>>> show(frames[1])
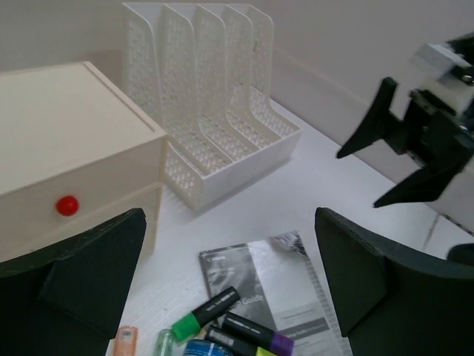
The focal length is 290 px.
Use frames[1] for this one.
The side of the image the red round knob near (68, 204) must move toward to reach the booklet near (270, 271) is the right.
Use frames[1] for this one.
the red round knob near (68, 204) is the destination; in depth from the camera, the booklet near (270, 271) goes closer
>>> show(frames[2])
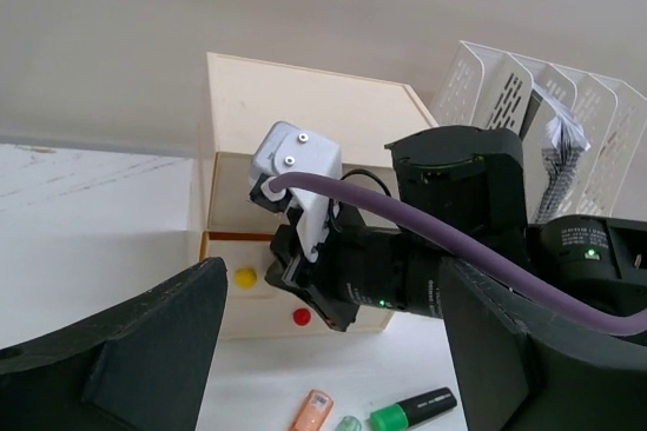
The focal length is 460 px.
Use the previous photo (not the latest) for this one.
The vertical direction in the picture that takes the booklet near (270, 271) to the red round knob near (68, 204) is up.
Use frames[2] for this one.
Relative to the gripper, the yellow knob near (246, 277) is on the left.
